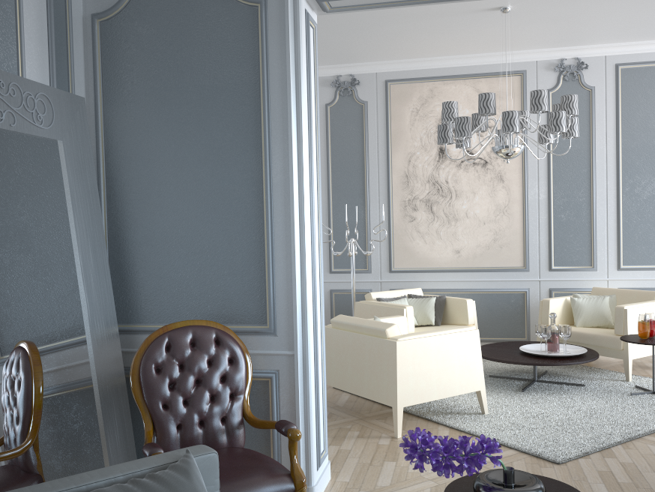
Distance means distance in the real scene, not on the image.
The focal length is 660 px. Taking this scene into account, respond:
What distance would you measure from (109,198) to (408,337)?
184cm

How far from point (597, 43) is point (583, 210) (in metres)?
1.46

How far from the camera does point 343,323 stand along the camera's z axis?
4.21 m

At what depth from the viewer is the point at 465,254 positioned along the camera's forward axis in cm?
626

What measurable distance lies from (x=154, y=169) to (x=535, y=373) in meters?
3.30

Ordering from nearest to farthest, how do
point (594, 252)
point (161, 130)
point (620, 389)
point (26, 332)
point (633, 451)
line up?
point (26, 332)
point (161, 130)
point (633, 451)
point (620, 389)
point (594, 252)

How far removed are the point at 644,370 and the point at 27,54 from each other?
16.0 ft

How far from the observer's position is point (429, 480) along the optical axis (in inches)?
123

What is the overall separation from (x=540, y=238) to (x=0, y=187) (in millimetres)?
4916

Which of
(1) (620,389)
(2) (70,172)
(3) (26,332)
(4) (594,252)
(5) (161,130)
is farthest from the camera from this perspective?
(4) (594,252)

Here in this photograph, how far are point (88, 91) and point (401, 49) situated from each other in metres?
3.50

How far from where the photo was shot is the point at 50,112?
2640mm

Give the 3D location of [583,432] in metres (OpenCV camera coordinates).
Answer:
(1.44, 1.05, 3.74)

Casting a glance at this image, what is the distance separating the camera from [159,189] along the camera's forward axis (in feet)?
9.69

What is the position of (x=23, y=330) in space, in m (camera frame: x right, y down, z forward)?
(-1.07, 0.30, 2.33)

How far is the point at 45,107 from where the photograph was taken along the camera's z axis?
2.60 metres

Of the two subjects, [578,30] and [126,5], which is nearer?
[126,5]

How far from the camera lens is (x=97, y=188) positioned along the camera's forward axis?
114 inches

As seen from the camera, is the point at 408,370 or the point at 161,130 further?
the point at 408,370

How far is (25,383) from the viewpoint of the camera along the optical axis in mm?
2295

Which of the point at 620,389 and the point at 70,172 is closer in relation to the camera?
the point at 70,172

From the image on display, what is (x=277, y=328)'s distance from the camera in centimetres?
287

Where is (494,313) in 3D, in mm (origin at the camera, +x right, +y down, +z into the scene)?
(1561, 635, 6229)
